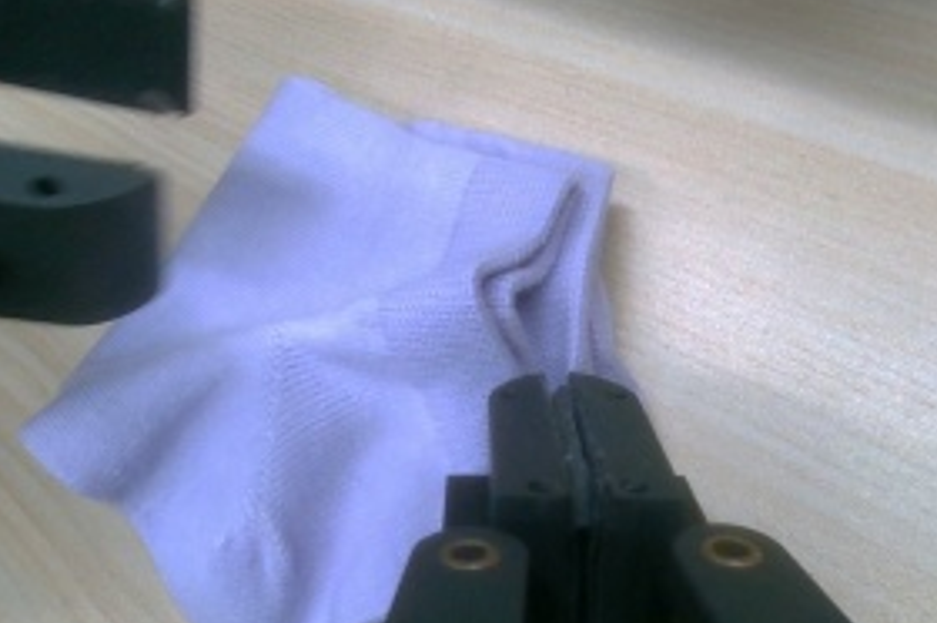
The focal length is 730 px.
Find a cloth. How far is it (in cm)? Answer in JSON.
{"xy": [266, 417], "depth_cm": 10.2}
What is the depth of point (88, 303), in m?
0.091
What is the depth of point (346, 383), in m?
0.101
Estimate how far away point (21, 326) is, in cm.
17.9
